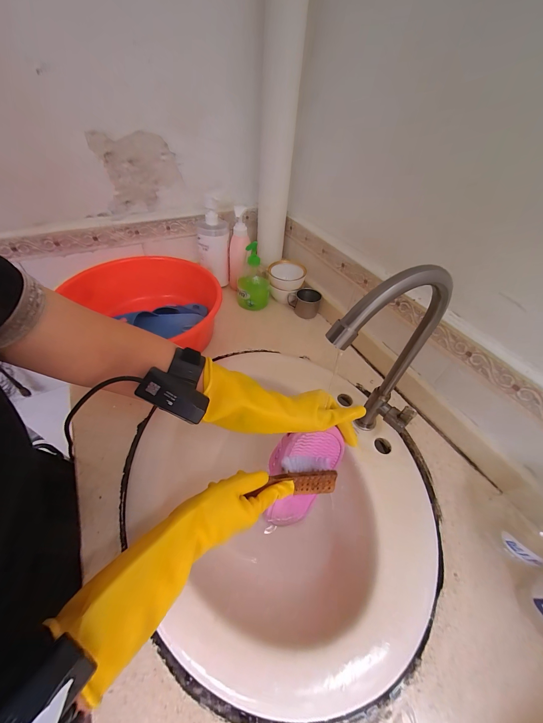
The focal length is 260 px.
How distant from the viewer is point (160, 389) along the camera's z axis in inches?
10.16

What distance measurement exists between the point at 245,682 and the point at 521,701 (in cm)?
29.7

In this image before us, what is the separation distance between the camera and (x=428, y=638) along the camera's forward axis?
1.004 ft

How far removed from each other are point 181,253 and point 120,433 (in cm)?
49.2

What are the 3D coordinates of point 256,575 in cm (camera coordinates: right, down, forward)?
(-2.3, 31.8, 38.8)

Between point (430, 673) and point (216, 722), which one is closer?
point (216, 722)

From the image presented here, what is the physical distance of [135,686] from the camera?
267 millimetres

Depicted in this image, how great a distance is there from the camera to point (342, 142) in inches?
20.71

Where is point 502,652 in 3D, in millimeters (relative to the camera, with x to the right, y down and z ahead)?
(269, 339, 303)

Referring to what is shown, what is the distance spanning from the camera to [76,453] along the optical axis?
0.414 meters

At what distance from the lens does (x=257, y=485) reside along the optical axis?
1.087ft

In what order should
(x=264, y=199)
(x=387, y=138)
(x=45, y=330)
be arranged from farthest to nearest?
(x=264, y=199)
(x=387, y=138)
(x=45, y=330)

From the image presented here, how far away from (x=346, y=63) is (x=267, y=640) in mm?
700

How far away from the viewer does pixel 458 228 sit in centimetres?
44.8

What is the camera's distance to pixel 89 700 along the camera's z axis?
0.615 ft

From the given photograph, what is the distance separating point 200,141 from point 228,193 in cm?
13.4

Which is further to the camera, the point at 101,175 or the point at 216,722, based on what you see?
the point at 101,175

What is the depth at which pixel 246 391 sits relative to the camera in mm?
316

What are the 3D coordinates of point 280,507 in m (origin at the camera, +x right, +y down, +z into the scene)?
(0.016, 0.246, 0.440)

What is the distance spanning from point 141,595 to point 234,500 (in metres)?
0.111

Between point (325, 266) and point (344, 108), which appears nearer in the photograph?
point (344, 108)

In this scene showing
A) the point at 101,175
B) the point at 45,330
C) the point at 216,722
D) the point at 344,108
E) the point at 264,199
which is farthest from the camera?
the point at 264,199

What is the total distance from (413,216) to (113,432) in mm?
650
